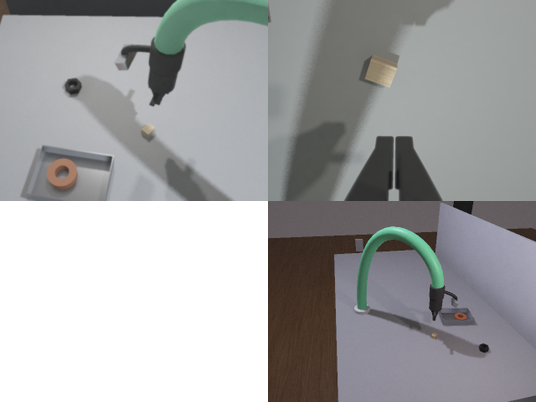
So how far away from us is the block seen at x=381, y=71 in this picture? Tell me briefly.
Roughly 201 millimetres.
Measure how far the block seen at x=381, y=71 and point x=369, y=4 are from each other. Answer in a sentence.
It's about 63 millimetres.
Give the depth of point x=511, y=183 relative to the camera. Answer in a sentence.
It's 293 millimetres away.
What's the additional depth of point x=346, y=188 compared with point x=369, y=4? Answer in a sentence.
Point x=346, y=188 sits 104 millimetres further back.
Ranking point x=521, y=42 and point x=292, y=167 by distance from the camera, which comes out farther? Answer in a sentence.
It's point x=292, y=167.
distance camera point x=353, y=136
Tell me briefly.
Approximately 255 millimetres.
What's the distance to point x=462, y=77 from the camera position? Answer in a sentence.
It's 222 millimetres away.
